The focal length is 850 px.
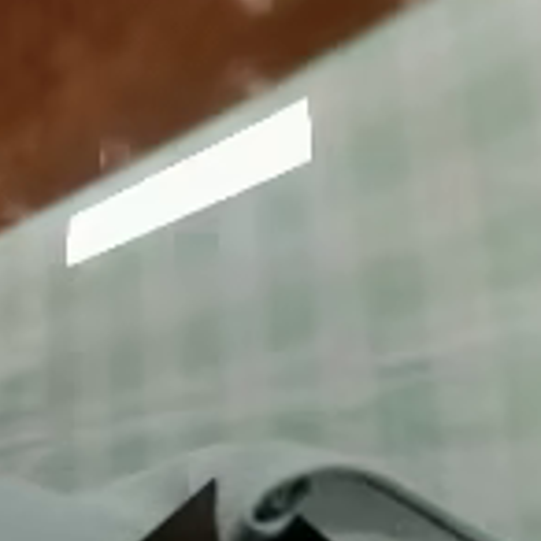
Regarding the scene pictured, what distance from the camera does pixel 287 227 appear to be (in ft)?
1.954

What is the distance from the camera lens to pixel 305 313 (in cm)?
57.2

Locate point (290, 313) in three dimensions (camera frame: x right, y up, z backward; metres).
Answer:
(0.014, -0.029, -0.579)

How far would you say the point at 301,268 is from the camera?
1.903 ft

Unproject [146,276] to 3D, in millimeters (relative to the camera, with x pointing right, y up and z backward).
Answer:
(-99, -4, -673)

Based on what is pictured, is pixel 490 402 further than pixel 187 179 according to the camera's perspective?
No

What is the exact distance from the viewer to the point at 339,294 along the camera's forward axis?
0.559 metres

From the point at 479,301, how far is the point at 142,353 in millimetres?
275

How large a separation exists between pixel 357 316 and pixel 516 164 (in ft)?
0.432

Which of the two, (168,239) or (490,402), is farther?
(168,239)

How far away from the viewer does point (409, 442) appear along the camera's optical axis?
0.501m

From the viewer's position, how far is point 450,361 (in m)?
0.499

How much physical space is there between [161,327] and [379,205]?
0.201 meters

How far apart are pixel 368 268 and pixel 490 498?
0.532 feet

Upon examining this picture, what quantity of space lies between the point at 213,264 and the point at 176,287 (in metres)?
0.039

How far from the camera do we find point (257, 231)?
612 mm

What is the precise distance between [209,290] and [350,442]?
0.548ft

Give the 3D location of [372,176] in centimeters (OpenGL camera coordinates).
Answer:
(6.6, 6.1, -56.0)

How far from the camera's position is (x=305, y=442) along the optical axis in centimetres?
54.4

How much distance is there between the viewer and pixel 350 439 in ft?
1.724
